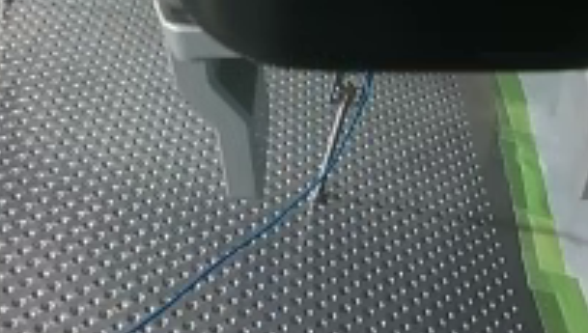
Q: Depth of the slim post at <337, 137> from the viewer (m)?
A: 0.771 meters.
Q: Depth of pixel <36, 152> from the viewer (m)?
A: 0.773 meters.
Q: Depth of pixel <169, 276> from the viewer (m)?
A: 0.691 meters.
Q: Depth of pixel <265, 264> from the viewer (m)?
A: 0.723 meters.
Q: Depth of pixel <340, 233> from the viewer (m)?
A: 0.775 meters.
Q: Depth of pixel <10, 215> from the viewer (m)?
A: 0.707 meters.
